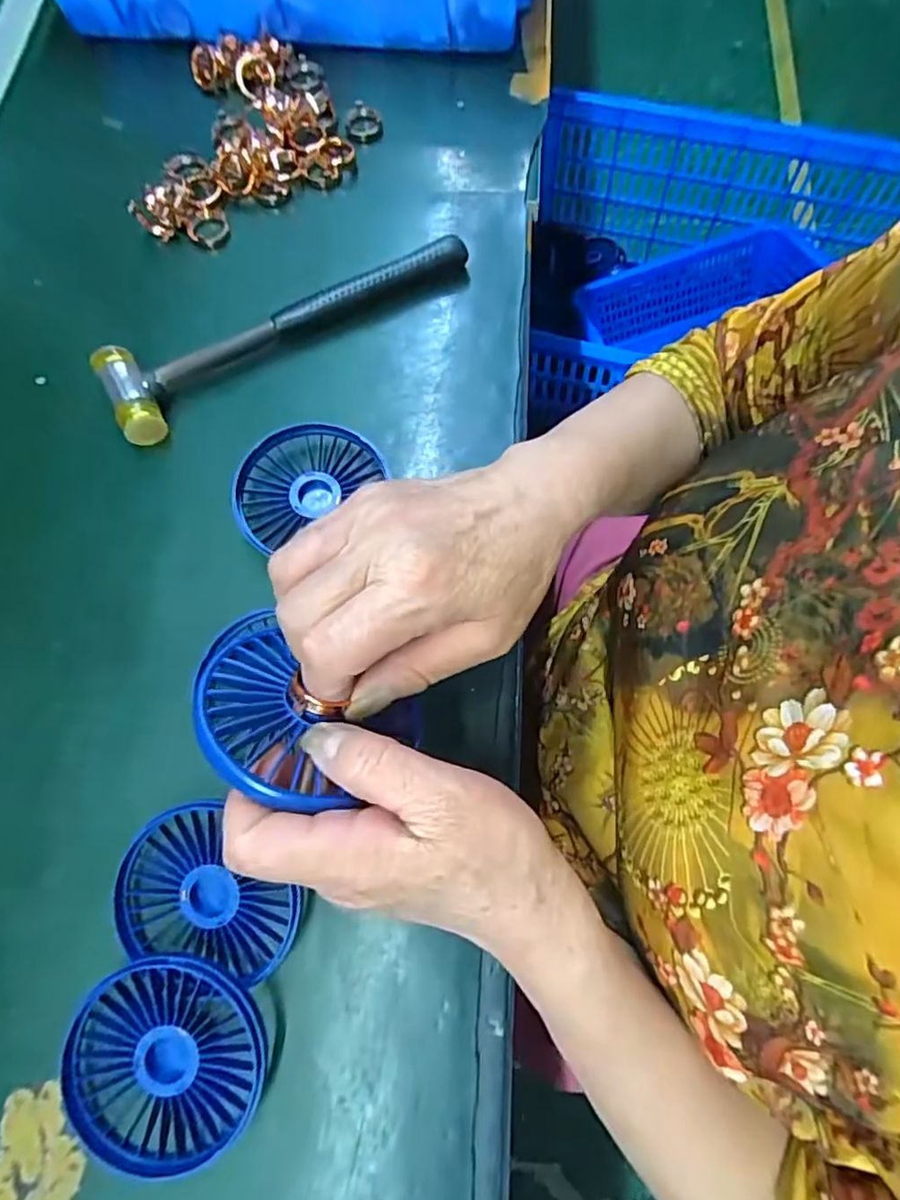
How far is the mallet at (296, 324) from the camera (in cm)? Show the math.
Opposite edges: (98, 381), (468, 262)
Real size ≈ 24.6 cm
Size in pixels = sqrt((468 - 98)^2 + (381 - 262)^2) = 389 px
Focal length ≈ 600 px
Distance from the camera = focal length * real size / size in pixels = 600 * 24.6 / 389 = 37.9 cm
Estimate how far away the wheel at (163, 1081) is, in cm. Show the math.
Opposite edges: (163, 956), (163, 1179)
Real size ≈ 9.9 cm
Size in pixels = 1179 - 956 = 223 px
Distance from the camera = focal length * real size / size in pixels = 600 * 9.9 / 223 = 26.6 cm
